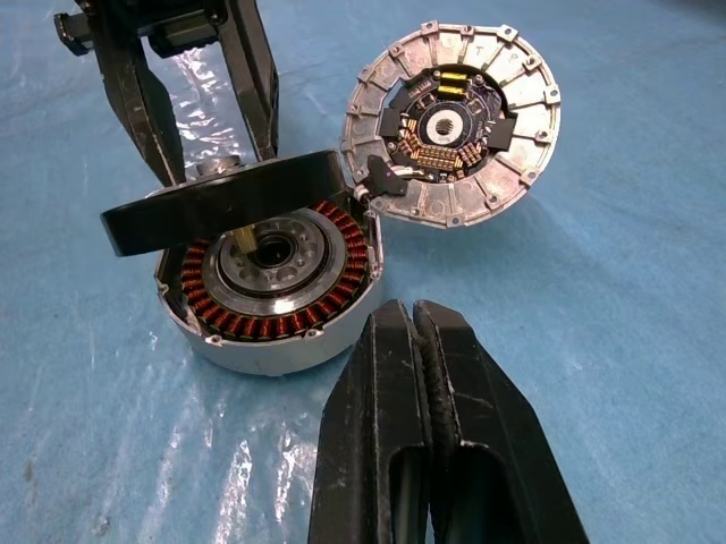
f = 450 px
- Estimate the camera's range to the lid located at (454, 119). Report lengths in cm. A rough figure will do. Spell it out.
- Nineteen centimetres.
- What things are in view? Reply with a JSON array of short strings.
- ["opened round motor with copper windings", "round metal cover with a circuit board", "black gripper fingers in the foreground", "black two-armed tool with a flat black bar", "blue plastic-covered surface"]
- Checking: how far is pixel (643, 153) from my camera right now? Report lengths in cm. A rough figure will do. Spell it out.
- Twenty-six centimetres.
- Which object, pixel (660, 119) or pixel (471, 163), has more distance to the camera?
- Pixel (660, 119).
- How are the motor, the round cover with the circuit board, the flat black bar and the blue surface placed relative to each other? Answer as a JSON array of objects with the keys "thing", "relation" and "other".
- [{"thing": "opened motor", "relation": "on", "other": "blue surface"}, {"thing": "round cover with circuit board", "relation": "next to", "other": "opened motor"}, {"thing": "flat black bar", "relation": "above", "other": "opened motor"}]
- what is distance of the motor housing located at (273, 299) to the camera
Report lengths in cm. A rough figure will do. Spell it out.
- Seventeen centimetres.
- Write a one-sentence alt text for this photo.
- An opened round motor with copper windings sits on a blue plastic-covered surface beside its circuit-board cover, with black robot gripper parts in view.
